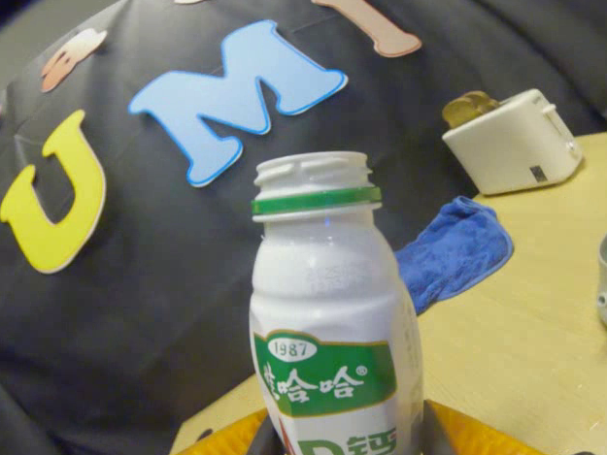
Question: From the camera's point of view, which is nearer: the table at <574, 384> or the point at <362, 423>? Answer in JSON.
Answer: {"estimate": "point at <362, 423>"}

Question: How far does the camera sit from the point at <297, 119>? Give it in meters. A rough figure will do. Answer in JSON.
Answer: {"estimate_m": 0.63}

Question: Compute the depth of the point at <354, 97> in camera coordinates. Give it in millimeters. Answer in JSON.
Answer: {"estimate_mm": 634}

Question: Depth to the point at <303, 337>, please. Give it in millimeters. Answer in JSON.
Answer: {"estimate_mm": 81}

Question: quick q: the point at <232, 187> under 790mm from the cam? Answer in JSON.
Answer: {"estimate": true}

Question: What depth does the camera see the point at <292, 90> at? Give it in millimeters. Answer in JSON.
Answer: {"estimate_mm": 626}

